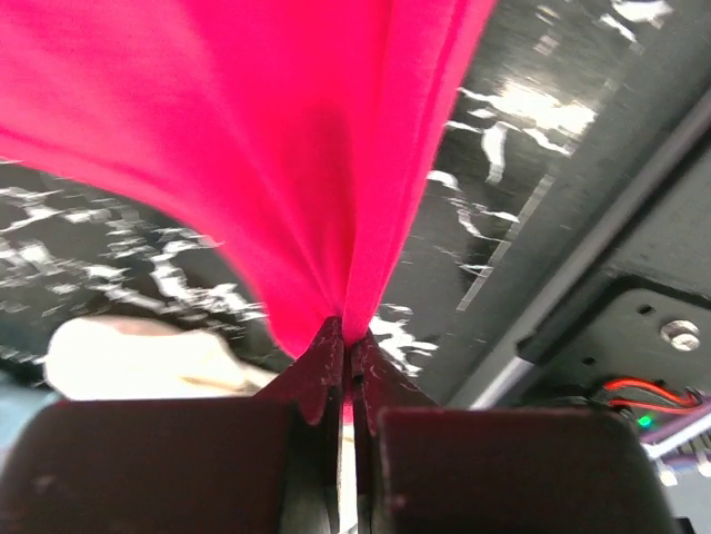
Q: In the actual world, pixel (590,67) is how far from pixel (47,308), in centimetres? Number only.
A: 31.3
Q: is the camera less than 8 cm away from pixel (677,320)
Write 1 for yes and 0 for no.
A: 0
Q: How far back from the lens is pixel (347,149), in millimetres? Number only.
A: 160
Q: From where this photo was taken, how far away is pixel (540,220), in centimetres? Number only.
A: 18.0
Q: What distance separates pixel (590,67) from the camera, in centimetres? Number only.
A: 14.0
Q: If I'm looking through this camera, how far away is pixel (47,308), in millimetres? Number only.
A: 269
